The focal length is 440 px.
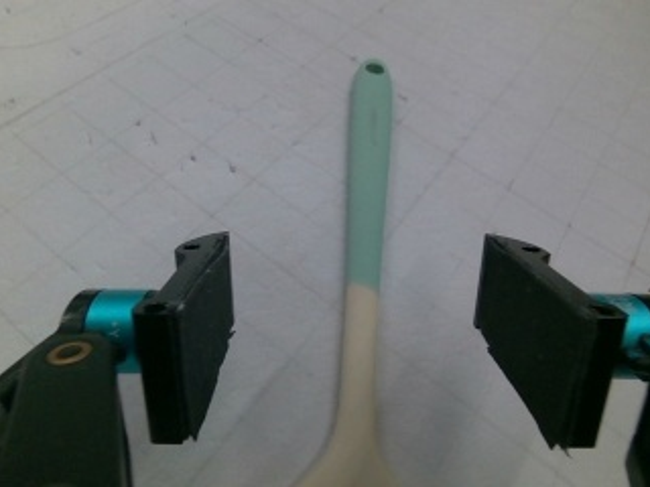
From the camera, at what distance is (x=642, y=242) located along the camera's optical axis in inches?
6.25

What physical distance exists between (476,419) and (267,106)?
0.127 m

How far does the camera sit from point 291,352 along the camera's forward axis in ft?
0.394

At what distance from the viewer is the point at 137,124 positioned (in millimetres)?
153

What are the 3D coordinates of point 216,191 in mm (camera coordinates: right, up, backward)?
(-36, 17, -143)

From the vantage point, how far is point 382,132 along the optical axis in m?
0.163

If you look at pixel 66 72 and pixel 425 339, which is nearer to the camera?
pixel 425 339

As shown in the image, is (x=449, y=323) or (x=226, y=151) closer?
(x=449, y=323)

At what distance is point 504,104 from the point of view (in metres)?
0.187

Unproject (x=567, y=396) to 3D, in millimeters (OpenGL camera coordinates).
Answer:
(38, -24, -69)

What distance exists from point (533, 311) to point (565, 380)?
14mm

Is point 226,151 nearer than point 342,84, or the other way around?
point 226,151

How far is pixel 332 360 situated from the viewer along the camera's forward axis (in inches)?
4.75

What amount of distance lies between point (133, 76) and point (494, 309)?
0.153 meters

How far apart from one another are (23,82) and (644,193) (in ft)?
0.779

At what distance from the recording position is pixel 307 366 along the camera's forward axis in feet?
0.390

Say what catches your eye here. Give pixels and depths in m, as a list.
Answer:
- spatula (364, 252): 0.135 m

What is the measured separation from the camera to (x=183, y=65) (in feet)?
0.564
